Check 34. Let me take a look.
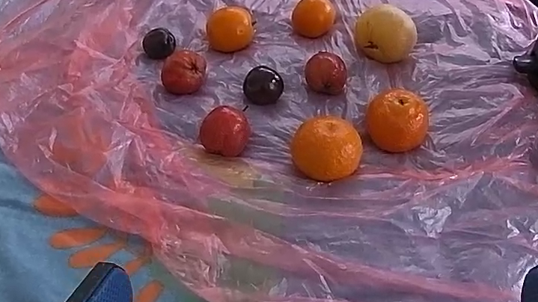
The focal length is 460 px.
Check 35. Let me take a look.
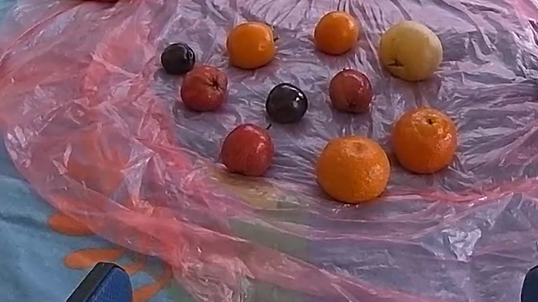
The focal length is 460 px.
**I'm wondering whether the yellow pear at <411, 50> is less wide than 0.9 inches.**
No

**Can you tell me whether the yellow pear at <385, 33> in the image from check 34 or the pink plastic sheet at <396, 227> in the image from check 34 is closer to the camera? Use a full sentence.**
Between the yellow pear at <385, 33> in the image from check 34 and the pink plastic sheet at <396, 227> in the image from check 34, the lens is nearest to the pink plastic sheet.

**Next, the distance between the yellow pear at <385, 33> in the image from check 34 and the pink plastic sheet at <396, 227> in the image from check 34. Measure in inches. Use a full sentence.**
A straight line from the yellow pear at <385, 33> in the image from check 34 to the pink plastic sheet at <396, 227> in the image from check 34 would be 6.7 inches long.

